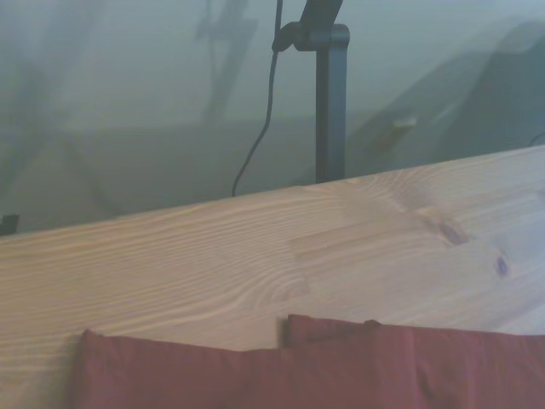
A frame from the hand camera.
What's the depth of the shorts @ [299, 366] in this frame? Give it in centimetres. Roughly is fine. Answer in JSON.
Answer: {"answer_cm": 36}
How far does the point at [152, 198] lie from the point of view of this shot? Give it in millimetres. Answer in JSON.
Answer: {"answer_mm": 977}
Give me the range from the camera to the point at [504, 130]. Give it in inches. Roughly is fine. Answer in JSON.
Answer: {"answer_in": 56}
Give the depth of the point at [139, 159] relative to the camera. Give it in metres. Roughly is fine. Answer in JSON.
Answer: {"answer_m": 0.86}
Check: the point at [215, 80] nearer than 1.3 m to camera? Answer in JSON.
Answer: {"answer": true}
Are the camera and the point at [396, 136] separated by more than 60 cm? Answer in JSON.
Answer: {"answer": true}
